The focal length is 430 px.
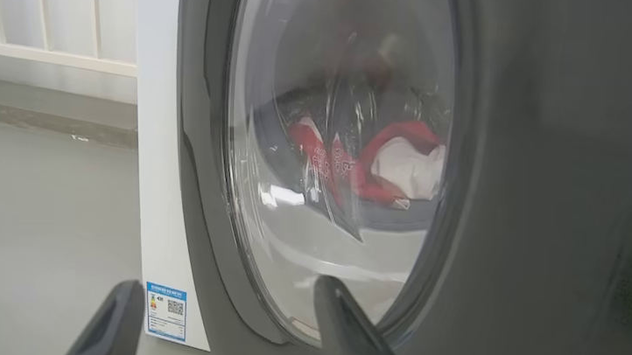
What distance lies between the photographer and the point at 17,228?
2.890 ft

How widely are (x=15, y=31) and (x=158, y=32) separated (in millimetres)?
1093

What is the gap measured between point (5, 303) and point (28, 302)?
0.041 meters

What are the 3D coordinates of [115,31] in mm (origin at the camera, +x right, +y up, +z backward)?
(-568, 421, -1208)

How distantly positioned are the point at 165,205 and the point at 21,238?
21.52 inches

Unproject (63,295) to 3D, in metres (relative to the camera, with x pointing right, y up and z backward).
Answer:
(-0.487, -0.224, -0.736)

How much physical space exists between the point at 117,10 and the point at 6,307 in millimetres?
868

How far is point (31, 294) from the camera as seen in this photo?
717 mm

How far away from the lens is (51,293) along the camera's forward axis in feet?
2.406

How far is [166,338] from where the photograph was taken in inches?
25.97

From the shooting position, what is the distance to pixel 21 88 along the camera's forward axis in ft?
4.321

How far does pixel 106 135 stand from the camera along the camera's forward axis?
1.256 meters

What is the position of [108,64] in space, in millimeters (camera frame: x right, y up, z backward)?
(-609, 339, -1236)

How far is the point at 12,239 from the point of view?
0.845 metres

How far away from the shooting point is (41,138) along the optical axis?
1.289 metres

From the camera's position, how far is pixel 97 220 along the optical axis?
0.965 metres

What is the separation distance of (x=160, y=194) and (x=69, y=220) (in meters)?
0.552
